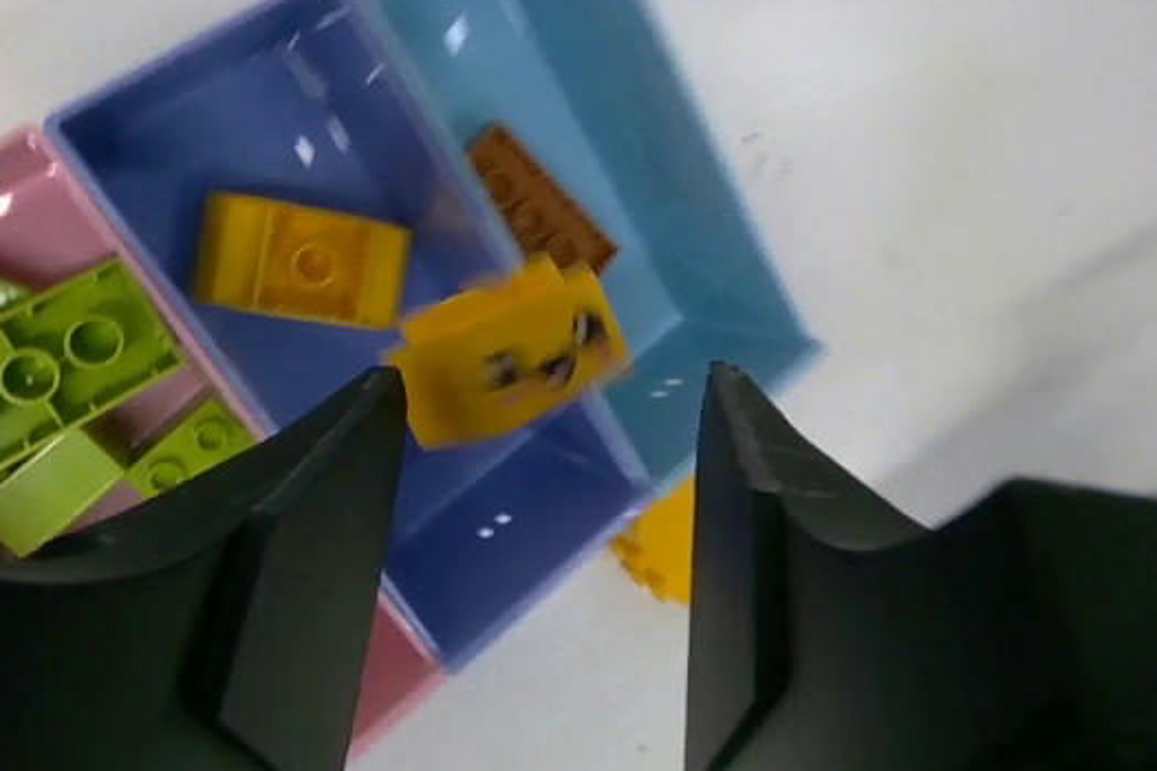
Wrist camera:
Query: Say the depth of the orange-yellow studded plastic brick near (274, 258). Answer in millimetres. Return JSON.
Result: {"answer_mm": 247}
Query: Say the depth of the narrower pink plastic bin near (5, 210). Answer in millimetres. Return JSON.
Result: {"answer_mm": 235}
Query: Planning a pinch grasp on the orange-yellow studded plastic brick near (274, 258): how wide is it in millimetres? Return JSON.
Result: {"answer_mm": 32}
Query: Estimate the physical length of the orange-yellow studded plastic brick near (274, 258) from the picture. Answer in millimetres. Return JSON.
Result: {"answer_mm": 59}
